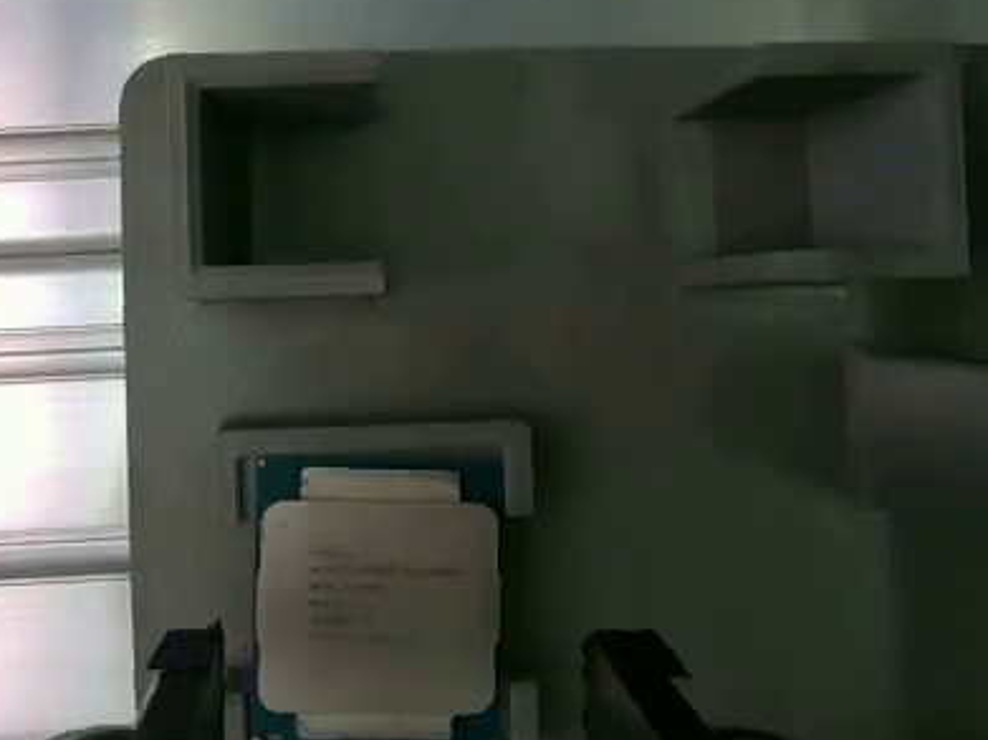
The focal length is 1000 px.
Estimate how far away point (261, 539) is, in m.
0.179
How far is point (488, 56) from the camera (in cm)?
19.5
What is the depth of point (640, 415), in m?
0.195
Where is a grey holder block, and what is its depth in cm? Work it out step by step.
Position in the image: (817, 152)
Edge pixels: (673, 170), (963, 159)
Apparent size = √((963 - 673)² + (170 - 159)²) = 290 px
Actual size ≈ 5.1 cm
Depth = focal length × actual size / apparent size = 1000 × 5.1 / 290 = 17.6 cm
